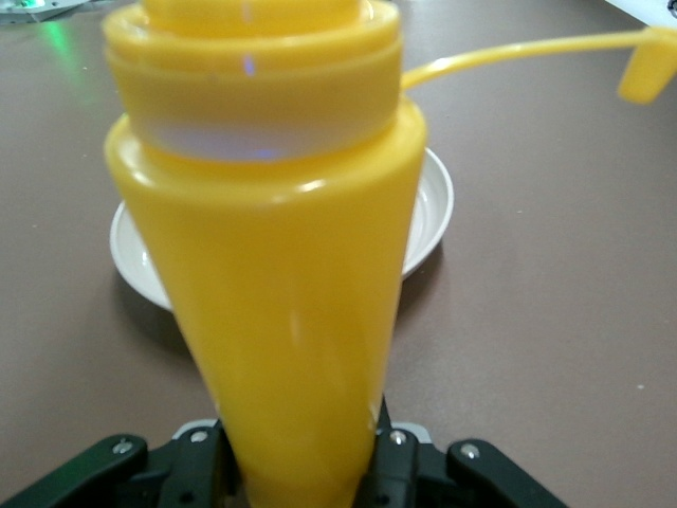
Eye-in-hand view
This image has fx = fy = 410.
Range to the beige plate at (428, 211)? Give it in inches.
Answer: Approx. 9 in
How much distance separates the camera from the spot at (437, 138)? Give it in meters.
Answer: Approx. 0.33 m
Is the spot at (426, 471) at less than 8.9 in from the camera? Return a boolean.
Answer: True
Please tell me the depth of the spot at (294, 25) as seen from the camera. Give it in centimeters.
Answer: Approx. 6 cm
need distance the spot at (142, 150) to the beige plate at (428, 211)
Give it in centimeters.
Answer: Approx. 19 cm
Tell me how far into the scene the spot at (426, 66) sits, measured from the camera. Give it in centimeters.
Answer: Approx. 45 cm
